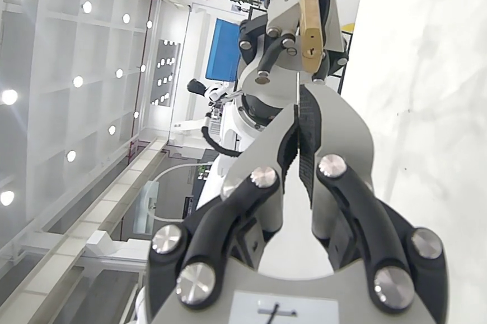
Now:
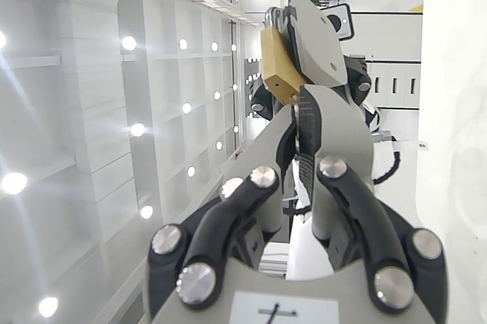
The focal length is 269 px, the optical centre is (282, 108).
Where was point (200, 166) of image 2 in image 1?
[84, 151]
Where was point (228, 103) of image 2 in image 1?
[132, 84]
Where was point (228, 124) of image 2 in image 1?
[127, 108]
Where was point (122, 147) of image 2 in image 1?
out of view
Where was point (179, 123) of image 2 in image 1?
[65, 98]
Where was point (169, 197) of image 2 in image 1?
[39, 183]
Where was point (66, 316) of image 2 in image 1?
out of view
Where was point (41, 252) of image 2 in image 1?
out of view
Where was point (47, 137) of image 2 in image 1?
out of view
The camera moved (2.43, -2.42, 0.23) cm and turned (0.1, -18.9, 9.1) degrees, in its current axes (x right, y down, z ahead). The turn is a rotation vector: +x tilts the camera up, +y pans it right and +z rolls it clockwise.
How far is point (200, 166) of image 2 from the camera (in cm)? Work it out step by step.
In image 1: (84, 151)
Lens distortion: too large to triangulate
Depth by eye ≈ 590.4 cm
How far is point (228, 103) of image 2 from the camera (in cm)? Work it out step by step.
In image 1: (132, 84)
Lens distortion: small
With the camera's turn undone = (132, 84) rotated by (-0.1, 18.9, -9.1) degrees = (232, 102)
Shift in x = 232 − 228 = 4 px, too small to triangulate
Depth by eye ≈ 678.1 cm
